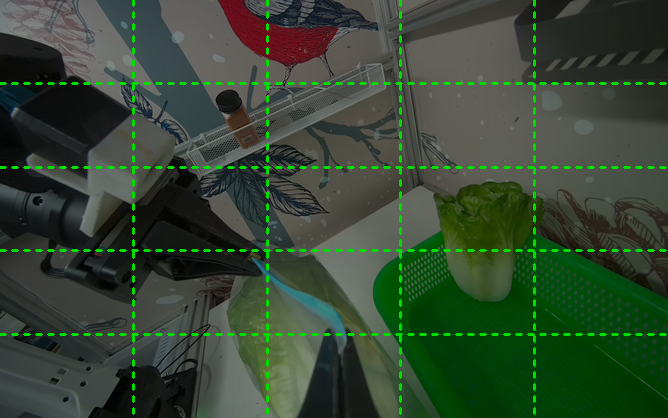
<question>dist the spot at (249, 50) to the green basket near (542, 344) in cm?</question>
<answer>72.8 cm</answer>
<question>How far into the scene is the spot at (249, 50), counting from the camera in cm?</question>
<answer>52.2 cm</answer>
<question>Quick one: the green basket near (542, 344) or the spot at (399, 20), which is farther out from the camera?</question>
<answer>the spot at (399, 20)</answer>
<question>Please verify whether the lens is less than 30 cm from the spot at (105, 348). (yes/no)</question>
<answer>no</answer>
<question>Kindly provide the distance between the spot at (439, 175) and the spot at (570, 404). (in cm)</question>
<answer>53.4 cm</answer>
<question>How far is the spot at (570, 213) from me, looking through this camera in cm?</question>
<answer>43.1 cm</answer>
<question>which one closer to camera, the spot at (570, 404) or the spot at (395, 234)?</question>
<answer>the spot at (570, 404)</answer>
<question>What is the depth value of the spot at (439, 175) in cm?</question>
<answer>71.4 cm</answer>
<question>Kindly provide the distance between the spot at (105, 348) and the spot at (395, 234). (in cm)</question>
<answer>84.6 cm</answer>
